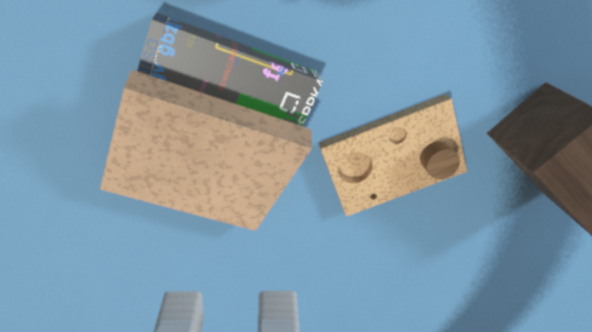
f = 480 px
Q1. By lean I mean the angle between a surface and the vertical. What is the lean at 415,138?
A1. around 90 degrees

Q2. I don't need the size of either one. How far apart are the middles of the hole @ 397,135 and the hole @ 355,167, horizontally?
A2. around 3 centimetres

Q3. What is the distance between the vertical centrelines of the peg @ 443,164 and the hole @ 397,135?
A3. around 3 centimetres

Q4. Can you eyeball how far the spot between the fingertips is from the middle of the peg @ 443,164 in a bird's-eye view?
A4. around 15 centimetres

